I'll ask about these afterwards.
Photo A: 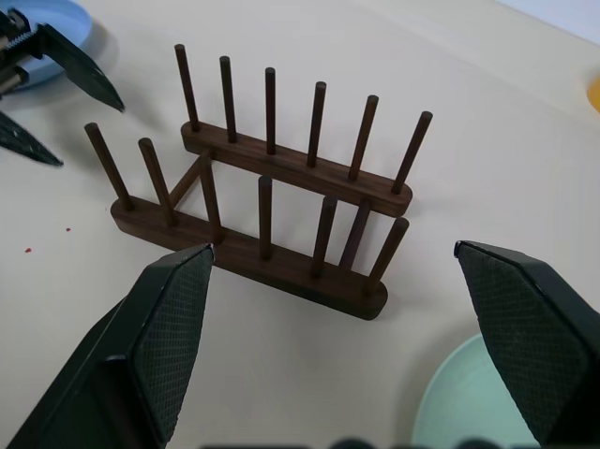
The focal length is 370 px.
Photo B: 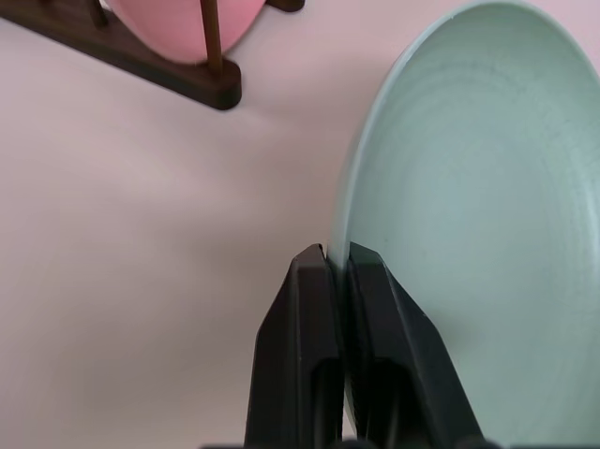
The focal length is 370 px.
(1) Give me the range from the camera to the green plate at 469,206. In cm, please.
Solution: 13.9
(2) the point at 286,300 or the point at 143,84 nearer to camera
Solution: point at 286,300
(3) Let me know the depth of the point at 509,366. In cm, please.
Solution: 14.8
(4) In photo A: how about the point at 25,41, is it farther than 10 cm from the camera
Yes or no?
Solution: Yes
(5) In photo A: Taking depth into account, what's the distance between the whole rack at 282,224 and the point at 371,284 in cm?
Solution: 9.2
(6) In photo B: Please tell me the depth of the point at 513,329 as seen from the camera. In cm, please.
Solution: 15.3
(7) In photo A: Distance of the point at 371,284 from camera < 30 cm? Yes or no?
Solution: Yes
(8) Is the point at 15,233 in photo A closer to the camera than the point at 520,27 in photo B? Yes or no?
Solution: No
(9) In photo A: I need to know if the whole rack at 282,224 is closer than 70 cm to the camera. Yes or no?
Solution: Yes
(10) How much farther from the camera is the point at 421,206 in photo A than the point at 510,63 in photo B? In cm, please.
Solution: 16.5
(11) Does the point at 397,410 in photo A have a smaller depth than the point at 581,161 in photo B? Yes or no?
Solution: No
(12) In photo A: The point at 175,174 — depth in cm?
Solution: 30.4
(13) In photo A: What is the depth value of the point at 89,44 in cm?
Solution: 39.5
